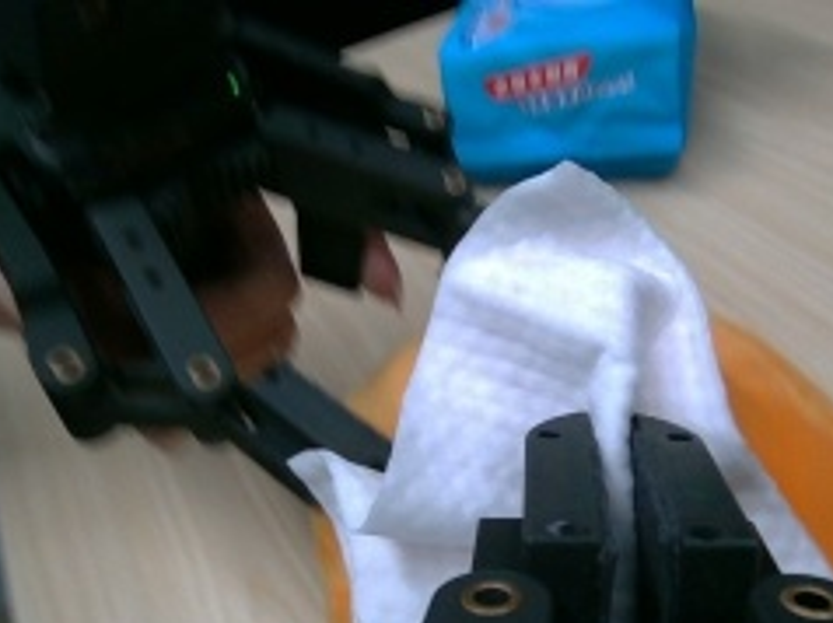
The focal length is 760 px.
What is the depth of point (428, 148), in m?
0.18
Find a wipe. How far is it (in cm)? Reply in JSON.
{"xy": [565, 334], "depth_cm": 12.6}
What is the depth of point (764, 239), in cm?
32.2
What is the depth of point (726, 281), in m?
0.31
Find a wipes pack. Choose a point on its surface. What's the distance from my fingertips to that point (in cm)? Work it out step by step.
Where the fingertips would meet: at (591, 464), depth ≈ 11.2 cm
Wipes pack: at (565, 71), depth ≈ 33.1 cm
Forward = object depth - fingertip depth = 33.1 - 11.2 = 21.9 cm
Right of the fingertips ≈ 0.6 cm
Down from the fingertips ≈ -15.8 cm
Total distance = sqrt(forward^2 + right^2 + down^2) = sqrt(21.9^2 + 0.6^2 + (-15.8)^2) = 27.0 cm
